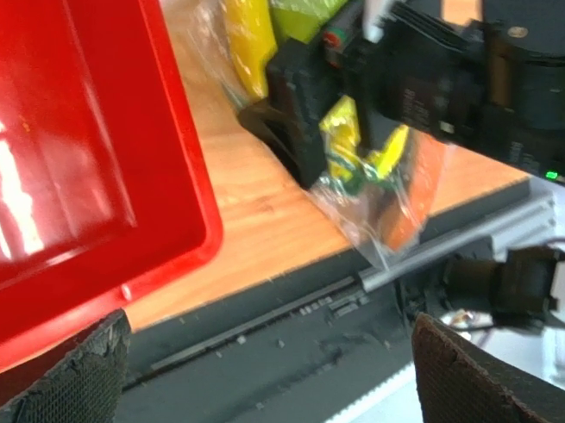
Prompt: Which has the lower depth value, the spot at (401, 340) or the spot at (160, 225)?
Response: The spot at (160, 225)

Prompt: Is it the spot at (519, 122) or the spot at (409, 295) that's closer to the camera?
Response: The spot at (519, 122)

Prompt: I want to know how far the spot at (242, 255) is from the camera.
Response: About 45.7 centimeters

